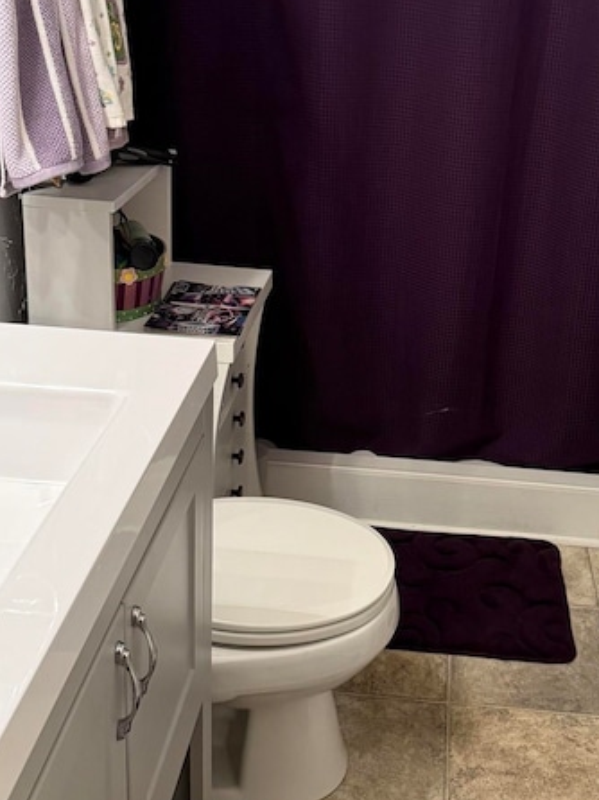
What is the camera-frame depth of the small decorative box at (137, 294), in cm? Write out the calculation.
Opposite edges: (164, 256), (116, 323)
Physical size across the line of sight ≈ 15.4 cm
Size in the image = √((164 - 116)² + (323 - 256)²) = 82 px
Focal length ≈ 1160 px
Depth = focal length × physical size / size in the image = 1160 × 15.4 / 82 = 217.9 cm
